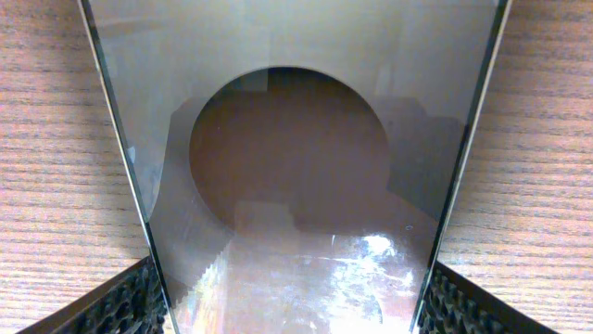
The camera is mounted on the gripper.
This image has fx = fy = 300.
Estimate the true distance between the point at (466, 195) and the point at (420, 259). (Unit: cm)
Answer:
Close to 2.2 cm.
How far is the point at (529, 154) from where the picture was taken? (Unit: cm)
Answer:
I'd say 7.8 cm.
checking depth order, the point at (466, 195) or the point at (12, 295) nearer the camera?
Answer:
The point at (466, 195) is the nearer one.
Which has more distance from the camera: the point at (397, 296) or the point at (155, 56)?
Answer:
The point at (397, 296) is further.
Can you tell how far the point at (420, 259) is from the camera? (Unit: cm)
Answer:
The camera is 8.3 cm from the point at (420, 259).
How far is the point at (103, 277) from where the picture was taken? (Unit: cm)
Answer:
10.0 cm or so.
